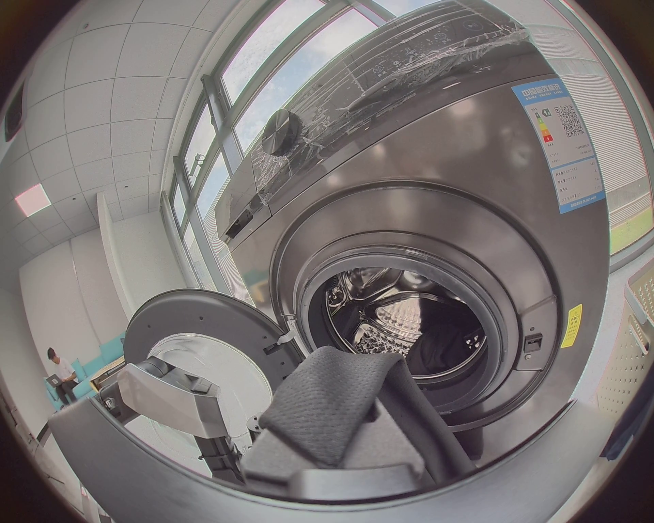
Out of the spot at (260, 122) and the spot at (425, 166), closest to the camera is the spot at (425, 166).
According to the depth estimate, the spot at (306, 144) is 17.4 centimeters from the camera.
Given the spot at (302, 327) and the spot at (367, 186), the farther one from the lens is the spot at (302, 327).
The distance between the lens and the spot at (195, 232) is 215.3 centimeters.
